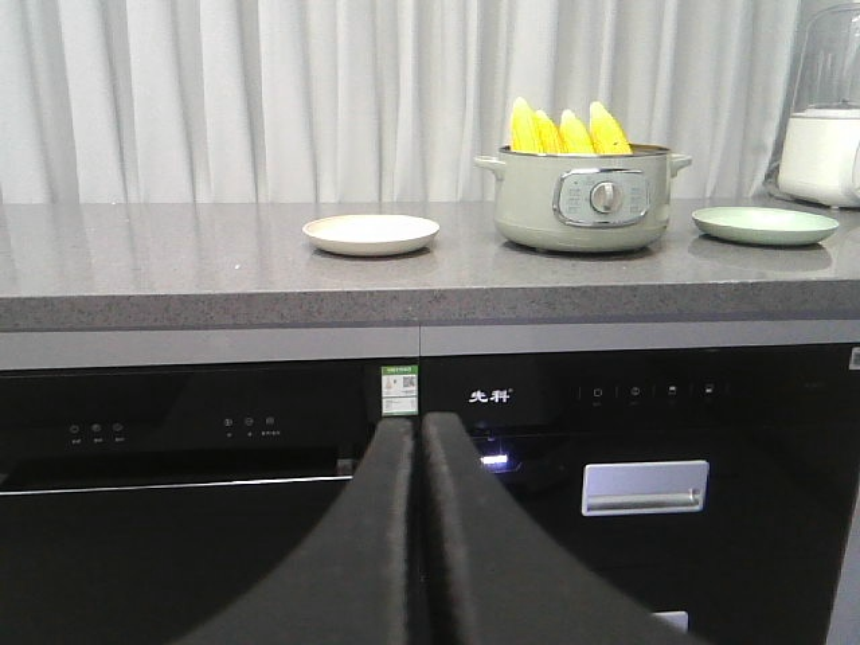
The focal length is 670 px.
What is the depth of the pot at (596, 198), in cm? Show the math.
Physical span ≈ 22.5 cm
Edge pixels: (496, 200), (670, 198)
Apparent span = √((670 - 496)² + (200 - 198)²) = 174 px
Depth = focal length · physical span / apparent span = 670 · 22.5 / 174 = 86.6 cm
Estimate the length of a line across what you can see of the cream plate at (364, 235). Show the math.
Physical span ≈ 17.4 cm
Edge pixels: (305, 235), (436, 235)
Apparent span = 436 - 305 = 131 px
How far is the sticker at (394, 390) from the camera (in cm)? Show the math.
Physical span ≈ 4.2 cm
Edge pixels: (382, 390), (417, 390)
Apparent span = 417 - 382 = 35 px
Depth = focal length · physical span / apparent span = 670 · 4.2 / 35 = 80.4 cm
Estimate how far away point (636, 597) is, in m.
0.912
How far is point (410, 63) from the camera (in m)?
1.259
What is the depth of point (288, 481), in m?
0.800
